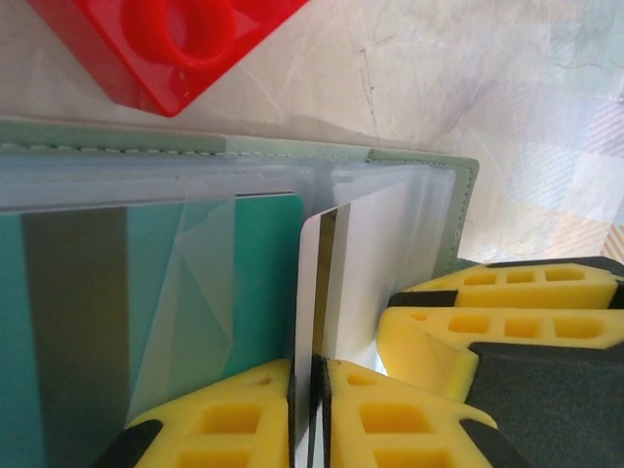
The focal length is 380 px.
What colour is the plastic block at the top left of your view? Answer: Bright red
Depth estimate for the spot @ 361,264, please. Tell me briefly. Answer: Somewhere near 4.1 in.
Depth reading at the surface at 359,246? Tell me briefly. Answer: Maybe 4.0 in.
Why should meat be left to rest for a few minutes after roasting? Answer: Resting helps the meat keep its juices when it is cut.
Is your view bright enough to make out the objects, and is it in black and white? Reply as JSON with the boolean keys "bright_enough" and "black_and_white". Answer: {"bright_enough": true, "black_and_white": false}
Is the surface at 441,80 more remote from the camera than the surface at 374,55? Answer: yes
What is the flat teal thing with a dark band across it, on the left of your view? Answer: A plastic card
